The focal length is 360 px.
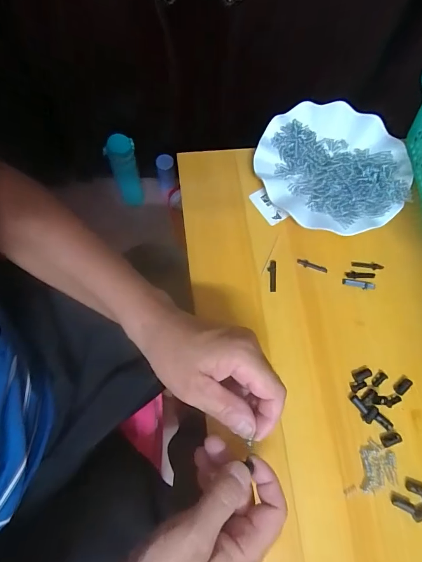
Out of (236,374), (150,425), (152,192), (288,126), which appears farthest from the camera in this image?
(152,192)

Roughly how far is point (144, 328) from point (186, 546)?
5.98 inches

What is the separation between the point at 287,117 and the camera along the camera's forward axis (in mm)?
454

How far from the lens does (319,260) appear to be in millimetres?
413

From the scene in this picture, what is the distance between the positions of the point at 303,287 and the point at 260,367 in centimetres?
16.5

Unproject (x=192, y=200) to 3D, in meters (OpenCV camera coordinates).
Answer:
(-0.023, -0.098, 0.433)

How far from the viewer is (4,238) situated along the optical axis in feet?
1.072

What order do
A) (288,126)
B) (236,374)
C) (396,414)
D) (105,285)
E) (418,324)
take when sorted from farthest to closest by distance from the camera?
1. (288,126)
2. (418,324)
3. (396,414)
4. (105,285)
5. (236,374)

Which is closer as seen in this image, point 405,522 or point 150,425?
point 405,522

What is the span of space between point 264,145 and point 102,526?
0.501m

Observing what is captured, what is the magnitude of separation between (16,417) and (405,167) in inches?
20.25

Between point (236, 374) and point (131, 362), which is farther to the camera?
point (131, 362)

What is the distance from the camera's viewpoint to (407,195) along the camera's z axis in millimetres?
423

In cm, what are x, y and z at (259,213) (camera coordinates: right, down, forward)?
(5.9, -8.2, 43.3)

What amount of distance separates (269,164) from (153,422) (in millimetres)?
401

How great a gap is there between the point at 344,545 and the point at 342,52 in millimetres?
737

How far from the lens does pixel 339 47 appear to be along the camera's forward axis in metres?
0.636

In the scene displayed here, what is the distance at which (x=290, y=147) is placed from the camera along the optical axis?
441 millimetres

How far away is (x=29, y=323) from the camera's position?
0.418 meters

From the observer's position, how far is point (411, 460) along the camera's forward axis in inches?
13.73

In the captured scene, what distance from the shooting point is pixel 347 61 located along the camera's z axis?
657 mm

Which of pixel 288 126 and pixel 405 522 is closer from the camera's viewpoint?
pixel 405 522

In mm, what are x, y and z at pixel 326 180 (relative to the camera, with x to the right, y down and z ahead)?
(141, -123, 435)
